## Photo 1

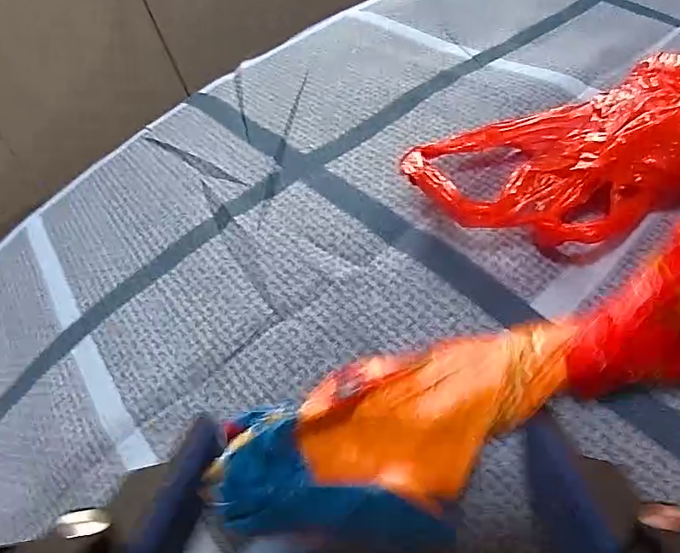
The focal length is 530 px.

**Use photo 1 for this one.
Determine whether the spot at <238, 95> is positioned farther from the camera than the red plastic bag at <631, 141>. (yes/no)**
Yes

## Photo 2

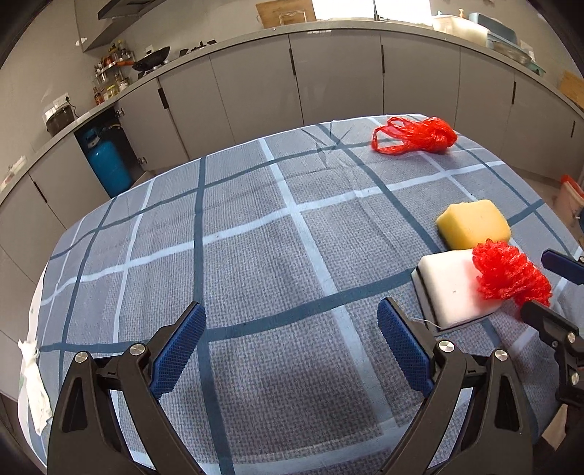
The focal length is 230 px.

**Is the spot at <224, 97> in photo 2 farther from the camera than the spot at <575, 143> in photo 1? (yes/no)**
Yes

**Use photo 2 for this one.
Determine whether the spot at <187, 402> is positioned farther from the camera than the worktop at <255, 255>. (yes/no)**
No

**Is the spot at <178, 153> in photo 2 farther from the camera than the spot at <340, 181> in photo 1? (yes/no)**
Yes

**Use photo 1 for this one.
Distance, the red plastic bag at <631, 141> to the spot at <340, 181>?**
10.1 centimetres

